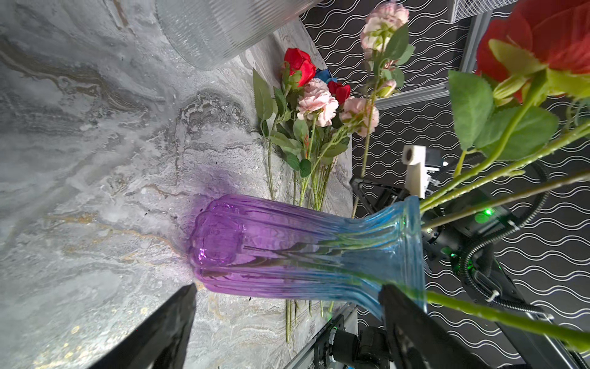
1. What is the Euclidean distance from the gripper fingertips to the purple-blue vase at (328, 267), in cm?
8 cm
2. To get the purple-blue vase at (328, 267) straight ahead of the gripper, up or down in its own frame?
down
